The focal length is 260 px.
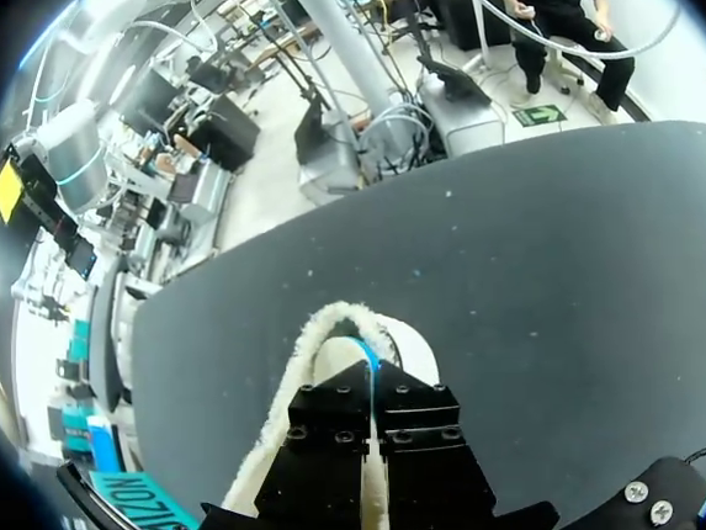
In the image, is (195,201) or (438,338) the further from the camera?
(195,201)

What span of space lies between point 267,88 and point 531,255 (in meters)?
3.463

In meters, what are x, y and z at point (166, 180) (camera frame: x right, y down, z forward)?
(-1.424, -0.643, 1.534)

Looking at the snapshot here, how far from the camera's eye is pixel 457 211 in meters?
0.173

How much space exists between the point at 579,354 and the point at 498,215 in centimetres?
10.8

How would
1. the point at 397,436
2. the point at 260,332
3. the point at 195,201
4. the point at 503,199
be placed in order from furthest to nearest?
the point at 195,201, the point at 260,332, the point at 503,199, the point at 397,436

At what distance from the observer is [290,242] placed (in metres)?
0.241

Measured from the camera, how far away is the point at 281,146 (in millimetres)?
1719

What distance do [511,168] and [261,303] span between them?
0.244 meters

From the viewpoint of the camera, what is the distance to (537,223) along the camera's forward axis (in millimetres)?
142

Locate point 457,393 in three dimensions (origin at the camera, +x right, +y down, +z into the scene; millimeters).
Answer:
(62, 77, 134)

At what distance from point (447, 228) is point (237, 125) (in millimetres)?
2168

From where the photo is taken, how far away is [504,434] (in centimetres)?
11.0

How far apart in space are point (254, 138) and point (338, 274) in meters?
2.222

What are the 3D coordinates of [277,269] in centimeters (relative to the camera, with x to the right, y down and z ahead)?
(-7.0, 0.4, 23.7)

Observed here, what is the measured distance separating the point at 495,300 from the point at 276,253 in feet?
0.637

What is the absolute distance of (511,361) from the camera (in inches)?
4.91

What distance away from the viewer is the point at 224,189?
180.0 centimetres

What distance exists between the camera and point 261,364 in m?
0.210

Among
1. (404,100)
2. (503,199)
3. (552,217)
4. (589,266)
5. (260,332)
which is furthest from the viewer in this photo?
(404,100)

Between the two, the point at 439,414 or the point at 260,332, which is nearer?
the point at 439,414

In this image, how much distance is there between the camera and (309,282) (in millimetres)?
213

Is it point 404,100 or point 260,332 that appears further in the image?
point 404,100
